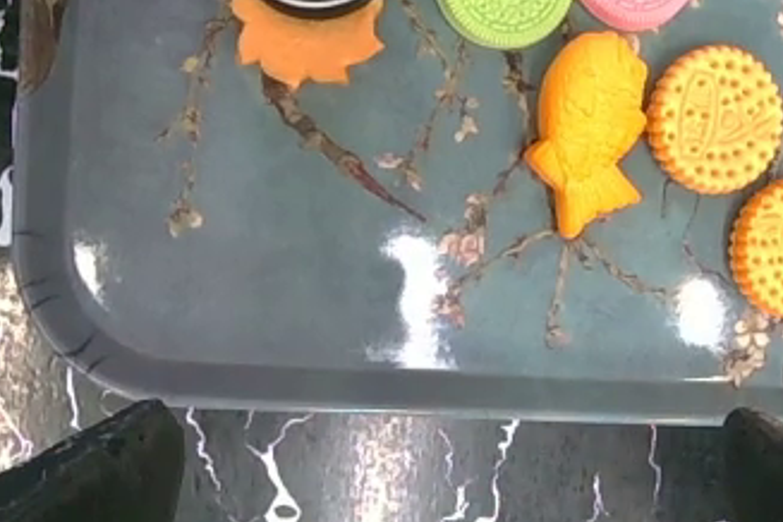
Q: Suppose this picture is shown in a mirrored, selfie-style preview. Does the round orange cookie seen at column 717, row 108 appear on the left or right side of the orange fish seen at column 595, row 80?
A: left
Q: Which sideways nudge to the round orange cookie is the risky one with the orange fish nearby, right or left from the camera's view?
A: left
